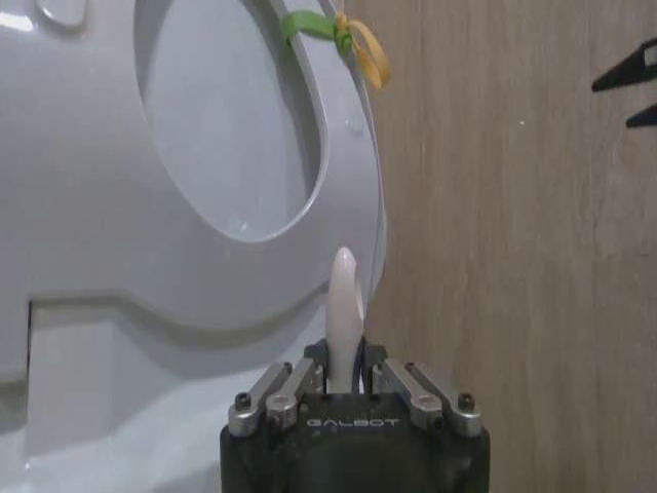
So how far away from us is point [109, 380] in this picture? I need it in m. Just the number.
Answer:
0.253
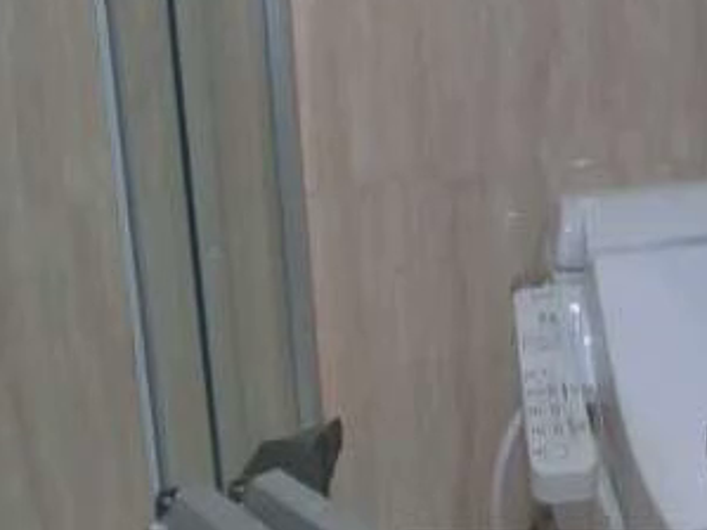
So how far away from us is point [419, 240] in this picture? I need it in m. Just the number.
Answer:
1.180
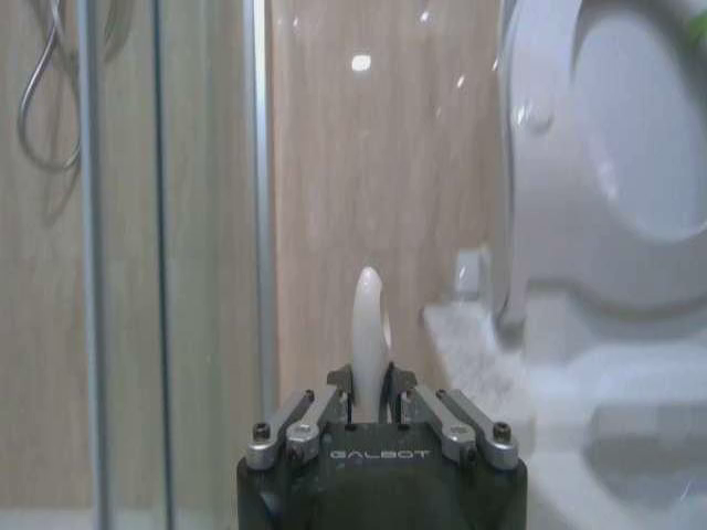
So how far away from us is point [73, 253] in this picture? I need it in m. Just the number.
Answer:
0.823
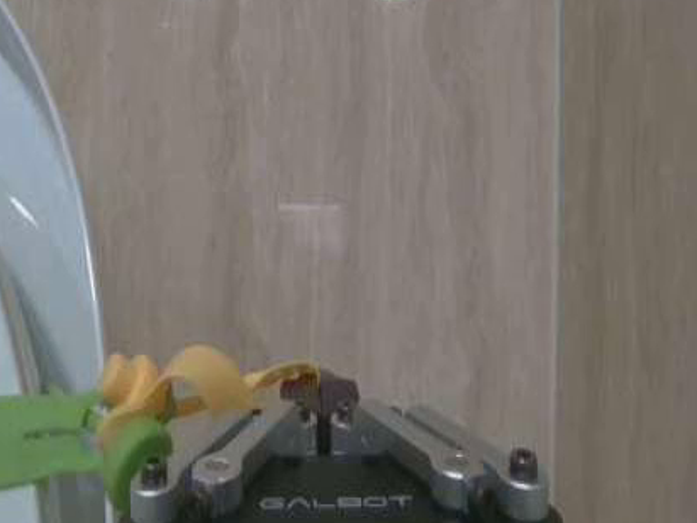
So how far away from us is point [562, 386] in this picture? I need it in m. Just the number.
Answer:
0.530
